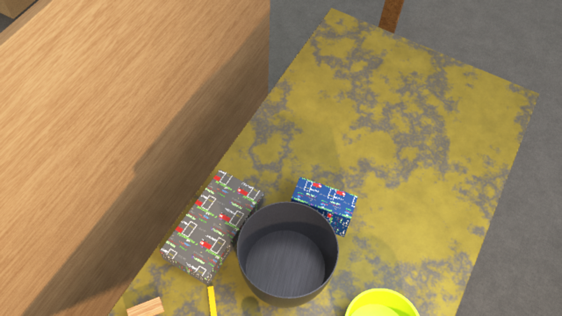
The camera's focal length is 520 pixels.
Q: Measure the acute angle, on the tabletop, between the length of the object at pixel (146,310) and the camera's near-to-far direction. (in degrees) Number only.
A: 64
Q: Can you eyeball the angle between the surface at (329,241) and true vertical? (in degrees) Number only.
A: 5
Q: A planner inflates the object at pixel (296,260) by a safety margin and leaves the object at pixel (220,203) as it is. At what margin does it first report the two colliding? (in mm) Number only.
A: 27
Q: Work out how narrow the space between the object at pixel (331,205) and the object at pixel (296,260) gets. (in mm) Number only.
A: 15
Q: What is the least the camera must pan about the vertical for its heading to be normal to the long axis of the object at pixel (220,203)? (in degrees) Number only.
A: 60
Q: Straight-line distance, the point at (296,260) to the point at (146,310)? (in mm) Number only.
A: 347
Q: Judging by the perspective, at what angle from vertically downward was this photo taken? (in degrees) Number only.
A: 31
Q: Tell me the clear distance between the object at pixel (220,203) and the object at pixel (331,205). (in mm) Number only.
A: 72
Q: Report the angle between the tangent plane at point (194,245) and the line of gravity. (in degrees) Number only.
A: 90
